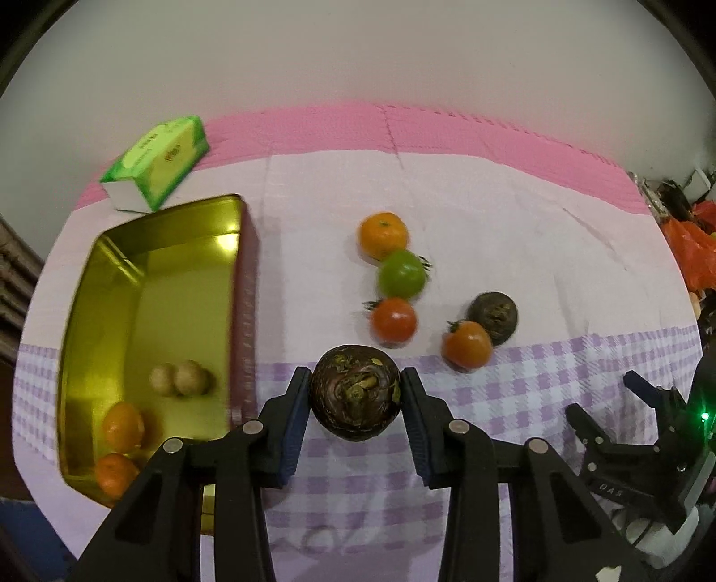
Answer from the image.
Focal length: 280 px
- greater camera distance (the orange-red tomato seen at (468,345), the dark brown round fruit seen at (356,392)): orange-red tomato
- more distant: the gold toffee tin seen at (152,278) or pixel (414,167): pixel (414,167)
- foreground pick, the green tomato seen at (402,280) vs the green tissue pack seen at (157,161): green tomato
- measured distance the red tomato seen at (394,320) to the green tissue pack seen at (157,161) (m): 0.313
